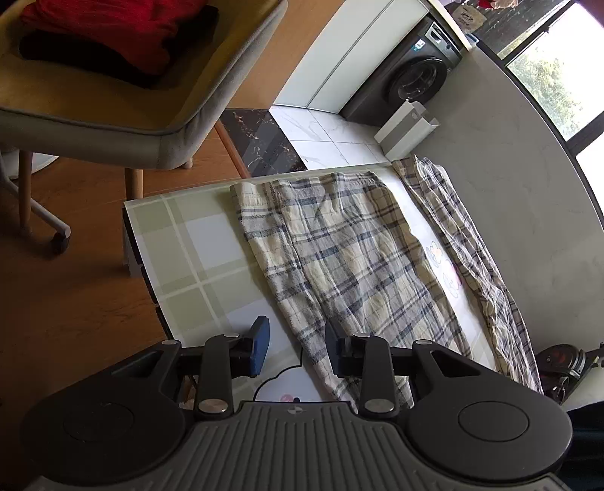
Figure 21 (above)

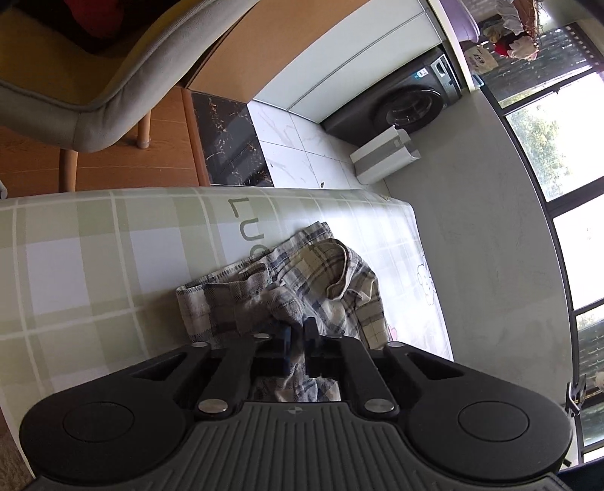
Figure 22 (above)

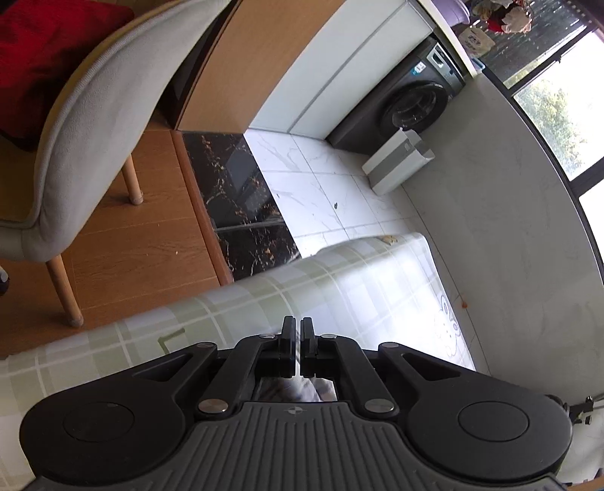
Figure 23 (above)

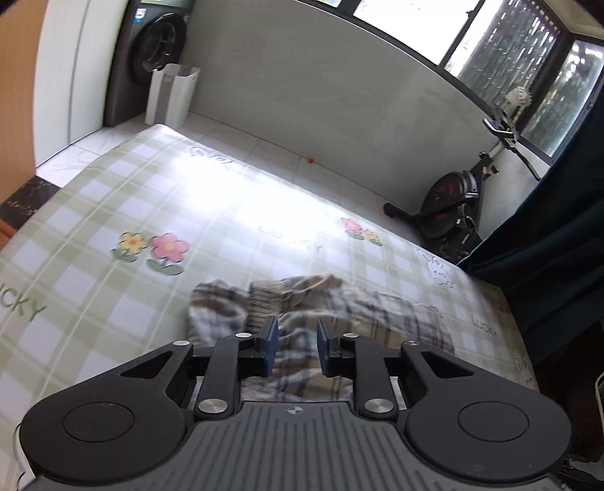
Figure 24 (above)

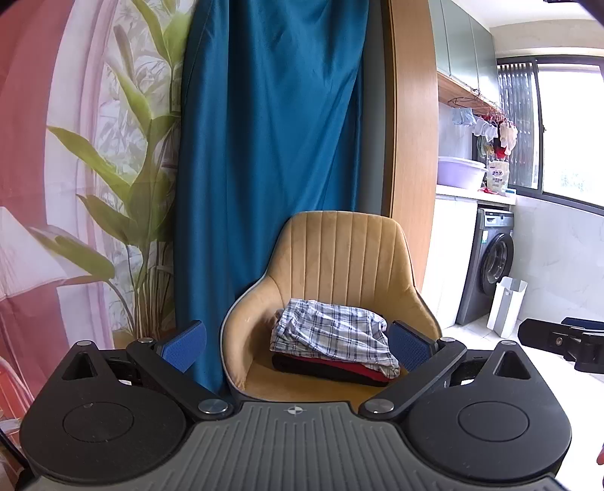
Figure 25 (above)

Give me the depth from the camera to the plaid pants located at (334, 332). around 0.586 m
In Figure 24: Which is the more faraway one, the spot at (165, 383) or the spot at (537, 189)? the spot at (537, 189)
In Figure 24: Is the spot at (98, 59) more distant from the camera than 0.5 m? yes
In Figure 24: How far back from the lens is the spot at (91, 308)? around 0.200 m
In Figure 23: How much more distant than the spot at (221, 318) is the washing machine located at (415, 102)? around 1.180 m
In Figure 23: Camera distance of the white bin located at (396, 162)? around 1.351 m
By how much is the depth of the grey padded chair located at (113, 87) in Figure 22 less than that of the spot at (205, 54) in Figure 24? 1.250 m
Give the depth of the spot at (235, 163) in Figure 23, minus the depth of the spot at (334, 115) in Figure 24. -0.664 m
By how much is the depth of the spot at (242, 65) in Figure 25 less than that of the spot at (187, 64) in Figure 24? 0.963 m
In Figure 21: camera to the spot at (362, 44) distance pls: around 1.053 m
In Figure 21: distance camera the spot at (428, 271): around 0.288 m
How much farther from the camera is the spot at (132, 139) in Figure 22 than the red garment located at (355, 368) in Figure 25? 0.131 m
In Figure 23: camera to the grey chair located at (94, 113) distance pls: around 0.130 m
